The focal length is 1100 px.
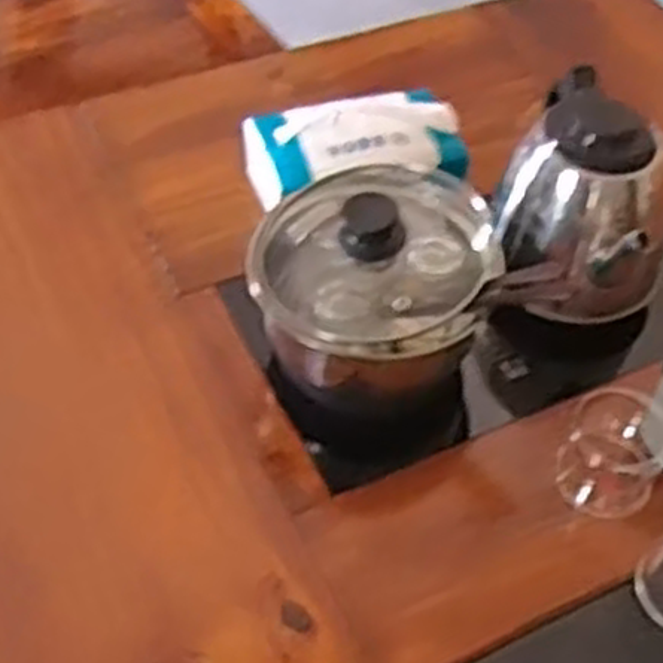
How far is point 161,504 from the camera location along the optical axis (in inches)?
27.48

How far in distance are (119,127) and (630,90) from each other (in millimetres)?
461

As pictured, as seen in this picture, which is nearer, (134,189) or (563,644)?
(563,644)

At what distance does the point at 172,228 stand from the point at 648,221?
0.359 m

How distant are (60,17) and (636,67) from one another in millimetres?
1029

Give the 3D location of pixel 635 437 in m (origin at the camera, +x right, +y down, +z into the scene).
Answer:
(0.193, 0.066, 0.703)

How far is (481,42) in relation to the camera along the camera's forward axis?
40.22 inches

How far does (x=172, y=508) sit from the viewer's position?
0.696 meters

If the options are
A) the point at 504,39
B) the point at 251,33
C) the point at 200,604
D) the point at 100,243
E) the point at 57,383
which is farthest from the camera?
the point at 251,33

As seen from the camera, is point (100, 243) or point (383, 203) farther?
point (100, 243)

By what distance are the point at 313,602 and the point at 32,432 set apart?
0.709ft

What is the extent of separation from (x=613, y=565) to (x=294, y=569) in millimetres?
197

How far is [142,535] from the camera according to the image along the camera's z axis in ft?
2.232

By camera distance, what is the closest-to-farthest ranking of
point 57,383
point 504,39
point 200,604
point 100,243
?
point 200,604
point 57,383
point 100,243
point 504,39

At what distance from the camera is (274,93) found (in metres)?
0.968

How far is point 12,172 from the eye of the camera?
89.9 cm

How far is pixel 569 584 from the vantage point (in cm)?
68.5

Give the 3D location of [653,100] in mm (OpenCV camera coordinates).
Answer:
(294, -211, 980)

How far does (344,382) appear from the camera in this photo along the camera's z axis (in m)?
0.739

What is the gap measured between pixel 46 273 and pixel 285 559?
29.6 cm

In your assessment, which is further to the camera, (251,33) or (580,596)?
(251,33)

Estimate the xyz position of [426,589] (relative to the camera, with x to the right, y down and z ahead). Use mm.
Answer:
(57, 152, 674)

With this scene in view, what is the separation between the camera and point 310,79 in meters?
0.983
